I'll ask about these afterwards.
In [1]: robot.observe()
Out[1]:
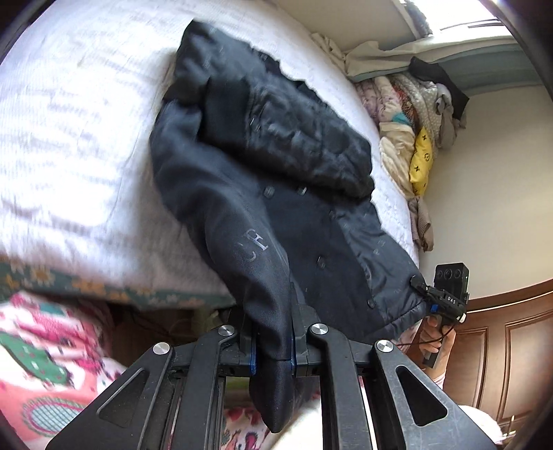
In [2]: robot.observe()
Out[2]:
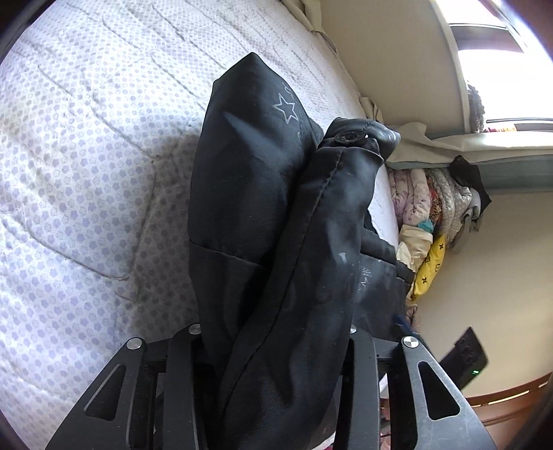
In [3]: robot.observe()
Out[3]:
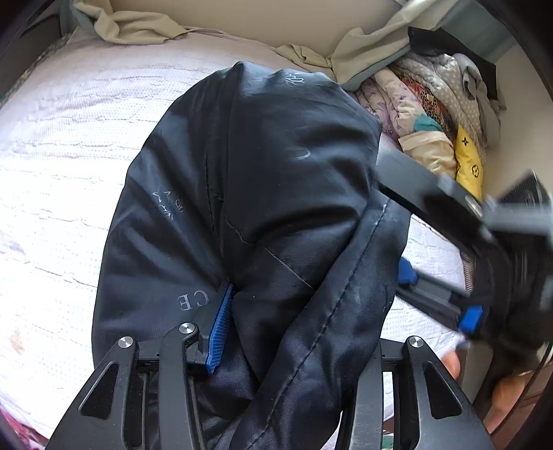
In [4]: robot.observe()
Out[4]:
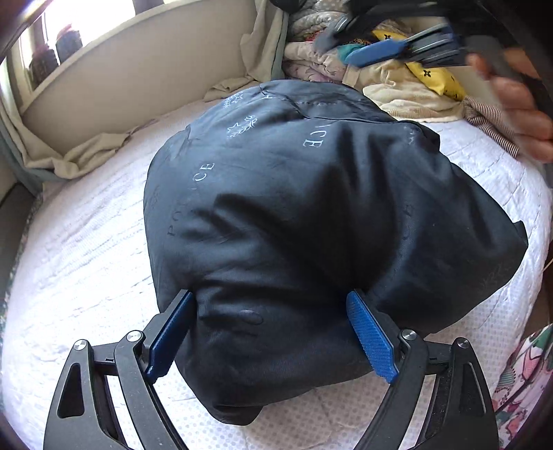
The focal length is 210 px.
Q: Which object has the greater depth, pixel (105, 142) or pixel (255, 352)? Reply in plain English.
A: Pixel (105, 142), it's more distant.
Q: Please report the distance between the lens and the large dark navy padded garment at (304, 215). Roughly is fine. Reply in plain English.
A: Estimated at 112 mm.
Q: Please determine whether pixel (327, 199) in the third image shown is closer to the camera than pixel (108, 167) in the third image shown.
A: yes
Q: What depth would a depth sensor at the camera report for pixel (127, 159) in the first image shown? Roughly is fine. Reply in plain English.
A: Pixel (127, 159) in the first image shown sits about 179 mm away.
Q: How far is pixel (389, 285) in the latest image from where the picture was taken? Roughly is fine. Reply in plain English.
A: I'd estimate 101 mm.
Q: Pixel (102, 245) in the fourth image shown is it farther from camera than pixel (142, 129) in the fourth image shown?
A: no
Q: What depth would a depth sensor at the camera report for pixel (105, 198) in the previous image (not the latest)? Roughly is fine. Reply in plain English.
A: I'd estimate 224 mm.
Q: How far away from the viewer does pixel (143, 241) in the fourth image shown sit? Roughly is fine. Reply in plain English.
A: 281 mm from the camera.
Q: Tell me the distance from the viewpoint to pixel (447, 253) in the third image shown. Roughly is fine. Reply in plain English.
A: Approximately 441 mm.
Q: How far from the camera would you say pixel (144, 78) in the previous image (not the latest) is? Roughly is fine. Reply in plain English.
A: Close to 324 mm.
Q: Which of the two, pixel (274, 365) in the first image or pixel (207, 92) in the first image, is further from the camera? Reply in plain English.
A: It's pixel (207, 92) in the first image.
